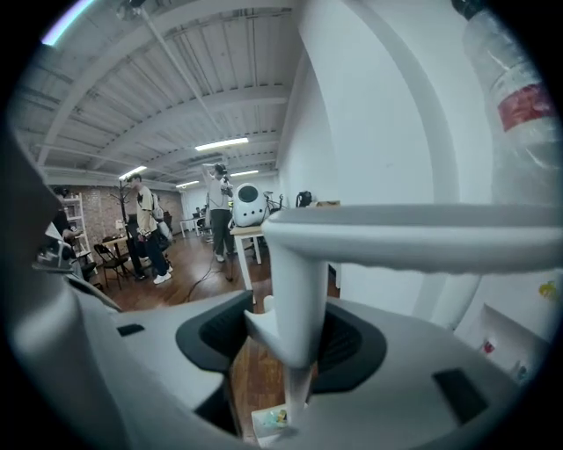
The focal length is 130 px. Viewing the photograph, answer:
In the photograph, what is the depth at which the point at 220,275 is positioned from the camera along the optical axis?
70.27 inches

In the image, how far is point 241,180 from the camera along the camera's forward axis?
5053 mm

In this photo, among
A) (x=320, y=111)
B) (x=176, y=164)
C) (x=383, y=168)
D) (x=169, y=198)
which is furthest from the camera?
(x=169, y=198)

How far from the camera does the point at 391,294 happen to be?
0.391 metres

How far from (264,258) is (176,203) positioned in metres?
5.275

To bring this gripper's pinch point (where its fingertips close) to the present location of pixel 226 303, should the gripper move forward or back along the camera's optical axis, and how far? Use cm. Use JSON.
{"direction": "back", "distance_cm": 2.7}

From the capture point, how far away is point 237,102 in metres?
1.677

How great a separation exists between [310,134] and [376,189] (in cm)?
149.1

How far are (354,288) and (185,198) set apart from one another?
21.363 feet

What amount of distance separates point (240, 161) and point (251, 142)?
1450 millimetres

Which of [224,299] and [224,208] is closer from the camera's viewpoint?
[224,299]

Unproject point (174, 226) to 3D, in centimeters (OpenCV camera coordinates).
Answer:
(-458.7, 15.3, 486.4)

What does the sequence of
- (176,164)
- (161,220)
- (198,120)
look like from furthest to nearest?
1. (176,164)
2. (198,120)
3. (161,220)

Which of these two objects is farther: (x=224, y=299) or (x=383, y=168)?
(x=383, y=168)

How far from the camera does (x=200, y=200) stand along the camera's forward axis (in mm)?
5145

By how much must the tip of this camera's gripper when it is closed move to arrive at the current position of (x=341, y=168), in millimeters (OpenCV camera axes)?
(343, -351, 549)

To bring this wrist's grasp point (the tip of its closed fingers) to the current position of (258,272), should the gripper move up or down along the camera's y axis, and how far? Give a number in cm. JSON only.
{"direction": "down", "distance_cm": 65.3}

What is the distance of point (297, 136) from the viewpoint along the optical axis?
206.0 cm

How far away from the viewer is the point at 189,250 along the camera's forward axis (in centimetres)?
314.8

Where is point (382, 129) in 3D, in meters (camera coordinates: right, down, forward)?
(0.354, -0.325, 0.335)

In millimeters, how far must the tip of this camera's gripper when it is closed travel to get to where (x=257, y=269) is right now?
1922

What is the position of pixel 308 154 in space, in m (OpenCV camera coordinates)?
(0.401, -0.984, 1.751)

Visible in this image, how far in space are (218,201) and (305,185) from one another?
1.551 m

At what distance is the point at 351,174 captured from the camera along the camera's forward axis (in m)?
0.584

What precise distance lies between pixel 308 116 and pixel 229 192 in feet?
5.622

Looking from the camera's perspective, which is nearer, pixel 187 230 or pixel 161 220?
pixel 161 220

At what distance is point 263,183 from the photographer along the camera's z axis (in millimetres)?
5295
